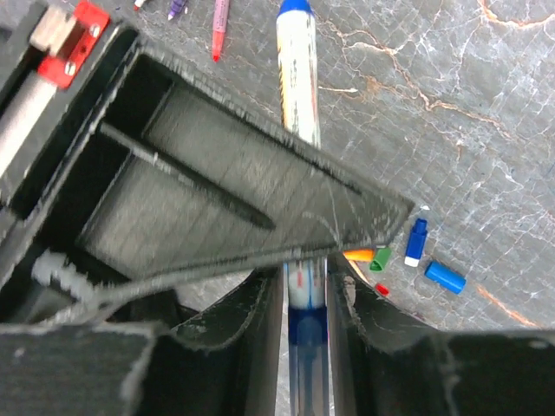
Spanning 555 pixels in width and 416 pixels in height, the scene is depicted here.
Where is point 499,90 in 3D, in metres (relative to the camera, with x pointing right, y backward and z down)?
(0.151, -0.241, -0.080)

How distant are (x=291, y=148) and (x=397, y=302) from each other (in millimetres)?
283

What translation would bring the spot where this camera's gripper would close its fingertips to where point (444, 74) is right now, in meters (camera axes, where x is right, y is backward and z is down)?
(0.107, -0.106, -0.114)

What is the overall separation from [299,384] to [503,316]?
0.862 ft

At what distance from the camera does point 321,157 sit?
100 mm

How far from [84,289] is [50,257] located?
12mm

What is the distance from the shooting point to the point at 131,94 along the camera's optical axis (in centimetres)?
9.5

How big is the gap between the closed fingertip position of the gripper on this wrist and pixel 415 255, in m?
0.187

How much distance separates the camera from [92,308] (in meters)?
0.094

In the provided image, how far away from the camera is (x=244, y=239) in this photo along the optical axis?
0.338ft

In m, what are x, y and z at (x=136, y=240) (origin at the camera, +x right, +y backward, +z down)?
(-0.038, -0.105, 0.009)

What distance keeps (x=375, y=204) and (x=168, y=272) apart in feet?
0.189

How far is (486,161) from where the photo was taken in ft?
0.855

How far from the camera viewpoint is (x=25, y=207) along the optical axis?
0.296 feet

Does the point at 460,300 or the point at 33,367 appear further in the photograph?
the point at 460,300

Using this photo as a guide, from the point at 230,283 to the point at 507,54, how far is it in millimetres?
348

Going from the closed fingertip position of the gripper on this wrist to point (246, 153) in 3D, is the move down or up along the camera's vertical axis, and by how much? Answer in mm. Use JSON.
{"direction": "up", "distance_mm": 34}

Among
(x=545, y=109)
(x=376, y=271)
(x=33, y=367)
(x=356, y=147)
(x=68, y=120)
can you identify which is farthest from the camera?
(x=376, y=271)

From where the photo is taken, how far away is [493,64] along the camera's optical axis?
0.237 m

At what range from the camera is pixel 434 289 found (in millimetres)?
317

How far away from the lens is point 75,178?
9.4 cm

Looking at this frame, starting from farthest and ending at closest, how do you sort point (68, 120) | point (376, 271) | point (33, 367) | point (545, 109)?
1. point (376, 271)
2. point (545, 109)
3. point (68, 120)
4. point (33, 367)

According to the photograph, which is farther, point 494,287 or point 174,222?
point 494,287

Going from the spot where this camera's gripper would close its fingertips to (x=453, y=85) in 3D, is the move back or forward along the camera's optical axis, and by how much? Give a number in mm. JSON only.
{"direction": "forward", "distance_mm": 105}

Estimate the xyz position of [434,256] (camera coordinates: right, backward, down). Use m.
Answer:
(0.133, -0.307, 0.042)

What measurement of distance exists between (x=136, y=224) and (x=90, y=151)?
2.3 cm
